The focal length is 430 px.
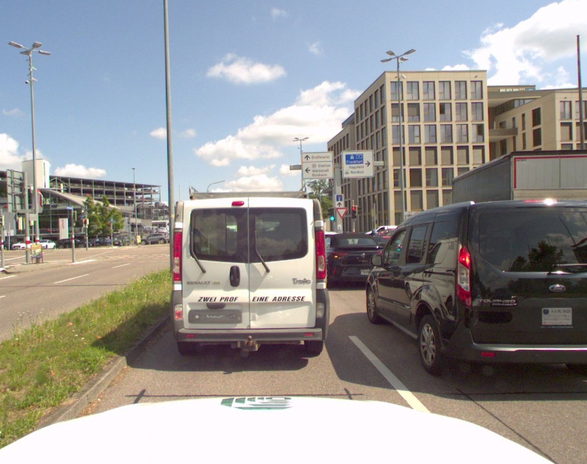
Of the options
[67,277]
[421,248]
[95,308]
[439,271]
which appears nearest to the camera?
[439,271]

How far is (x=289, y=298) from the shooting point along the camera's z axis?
4.88 m

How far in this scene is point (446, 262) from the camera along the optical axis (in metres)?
4.48

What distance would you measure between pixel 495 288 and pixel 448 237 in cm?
64

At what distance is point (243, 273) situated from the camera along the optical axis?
4923mm

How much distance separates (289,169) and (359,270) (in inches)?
705

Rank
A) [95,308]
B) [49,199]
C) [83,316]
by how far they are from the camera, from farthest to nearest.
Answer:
1. [49,199]
2. [95,308]
3. [83,316]

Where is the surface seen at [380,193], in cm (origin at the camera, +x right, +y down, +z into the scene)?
(1431, -658, 7636)

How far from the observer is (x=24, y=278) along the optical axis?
55.2ft

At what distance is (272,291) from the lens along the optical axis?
196 inches

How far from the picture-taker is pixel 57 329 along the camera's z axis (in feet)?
19.3

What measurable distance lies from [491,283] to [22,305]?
31.6ft

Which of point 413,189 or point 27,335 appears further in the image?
point 413,189

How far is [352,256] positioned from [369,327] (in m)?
4.66

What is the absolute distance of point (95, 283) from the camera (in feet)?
45.3

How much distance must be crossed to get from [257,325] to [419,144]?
7241cm

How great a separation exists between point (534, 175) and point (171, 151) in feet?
34.6

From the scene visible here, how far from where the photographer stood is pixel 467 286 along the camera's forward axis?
14.2ft

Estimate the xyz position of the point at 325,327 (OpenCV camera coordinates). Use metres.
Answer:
(0.33, 1.08, 5.03)

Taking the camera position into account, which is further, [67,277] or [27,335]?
[67,277]

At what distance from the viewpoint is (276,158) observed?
2863 cm

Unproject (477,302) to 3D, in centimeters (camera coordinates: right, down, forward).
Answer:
(168, 65, 424)

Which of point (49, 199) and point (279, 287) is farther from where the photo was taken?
point (49, 199)
